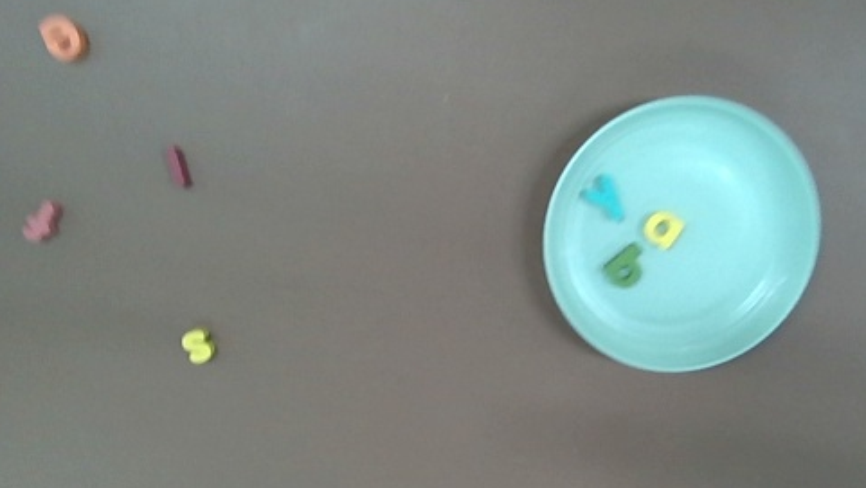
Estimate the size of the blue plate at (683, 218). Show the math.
True span ≈ 19.8 cm
Edge pixels: (544, 233), (820, 233)
Span in pixels = 820 - 544 = 276 px
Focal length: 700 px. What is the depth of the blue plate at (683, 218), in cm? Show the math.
Depth = focal length * true span / span in pixels = 700 * 19.8 / 276 = 50.2 cm
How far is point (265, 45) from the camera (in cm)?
48.7
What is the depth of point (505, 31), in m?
0.485
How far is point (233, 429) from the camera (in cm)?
57.1
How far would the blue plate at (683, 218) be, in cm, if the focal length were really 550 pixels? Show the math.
Depth = focal length * true span / span in pixels = 550 * 19.8 / 276 = 39.5 cm
